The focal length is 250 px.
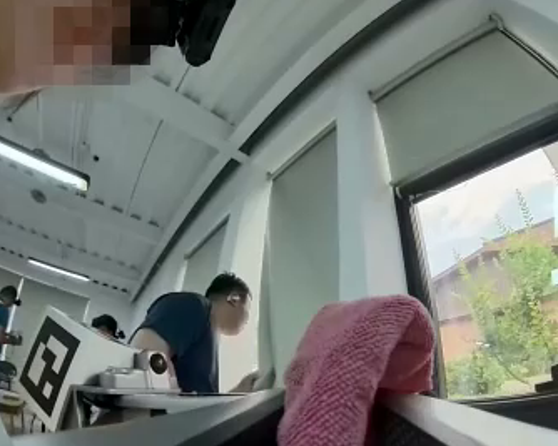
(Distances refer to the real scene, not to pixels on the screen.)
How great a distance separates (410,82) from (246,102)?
1.131m

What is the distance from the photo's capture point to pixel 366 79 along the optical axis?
122.2cm

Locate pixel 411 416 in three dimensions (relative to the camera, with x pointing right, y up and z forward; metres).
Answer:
(0.036, -0.056, 0.052)

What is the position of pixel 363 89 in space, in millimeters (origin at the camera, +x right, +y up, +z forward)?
(414, 730, 1257)

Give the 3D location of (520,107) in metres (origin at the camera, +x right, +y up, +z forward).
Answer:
(0.782, 0.447, 0.601)

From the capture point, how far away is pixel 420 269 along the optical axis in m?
0.720

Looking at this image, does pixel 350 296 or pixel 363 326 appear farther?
pixel 350 296

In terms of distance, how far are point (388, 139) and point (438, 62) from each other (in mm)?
498

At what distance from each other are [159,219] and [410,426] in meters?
3.431

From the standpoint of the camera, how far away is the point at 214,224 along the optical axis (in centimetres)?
232.8

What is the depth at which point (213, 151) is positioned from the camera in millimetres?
2213

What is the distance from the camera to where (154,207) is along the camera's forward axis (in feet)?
9.638

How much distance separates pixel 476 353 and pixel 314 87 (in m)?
1.563

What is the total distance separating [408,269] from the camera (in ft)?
2.434

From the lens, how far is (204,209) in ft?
8.777

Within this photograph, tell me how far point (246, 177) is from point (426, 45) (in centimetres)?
134.2

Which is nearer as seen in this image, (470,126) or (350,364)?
(350,364)

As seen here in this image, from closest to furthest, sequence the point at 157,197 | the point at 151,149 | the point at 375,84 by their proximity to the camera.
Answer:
the point at 375,84 → the point at 151,149 → the point at 157,197

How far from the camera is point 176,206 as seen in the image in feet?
9.484

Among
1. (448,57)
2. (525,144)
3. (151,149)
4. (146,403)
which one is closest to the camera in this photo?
(146,403)

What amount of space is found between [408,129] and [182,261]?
104.76 inches

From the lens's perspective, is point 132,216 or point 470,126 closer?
point 470,126

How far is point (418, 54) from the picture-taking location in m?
1.038
